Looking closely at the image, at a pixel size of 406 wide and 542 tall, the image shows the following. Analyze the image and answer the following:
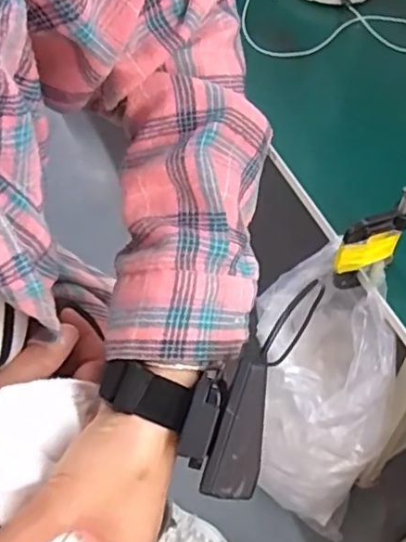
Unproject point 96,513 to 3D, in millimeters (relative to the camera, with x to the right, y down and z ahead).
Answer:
(-46, 110, 306)

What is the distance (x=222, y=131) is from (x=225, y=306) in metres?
0.099

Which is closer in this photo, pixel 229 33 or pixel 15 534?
pixel 15 534

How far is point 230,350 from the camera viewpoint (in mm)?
339

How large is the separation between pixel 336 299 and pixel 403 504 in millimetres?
605

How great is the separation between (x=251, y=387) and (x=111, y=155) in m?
1.560

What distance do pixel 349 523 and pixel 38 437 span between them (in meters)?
1.109

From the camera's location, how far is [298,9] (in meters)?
1.039

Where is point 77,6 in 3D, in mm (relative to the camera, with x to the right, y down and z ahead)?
(-59, -124, 269)

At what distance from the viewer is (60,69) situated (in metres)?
0.331

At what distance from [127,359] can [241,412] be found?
0.065 meters

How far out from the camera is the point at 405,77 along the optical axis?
0.905m

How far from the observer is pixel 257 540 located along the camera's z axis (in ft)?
4.104

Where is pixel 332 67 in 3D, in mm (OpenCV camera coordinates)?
(218, -345, 928)

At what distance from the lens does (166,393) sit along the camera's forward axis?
315 millimetres

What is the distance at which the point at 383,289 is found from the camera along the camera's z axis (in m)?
0.682

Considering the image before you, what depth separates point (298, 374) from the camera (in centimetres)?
80.8

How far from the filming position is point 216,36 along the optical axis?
0.337 m

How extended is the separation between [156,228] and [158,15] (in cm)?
12.0
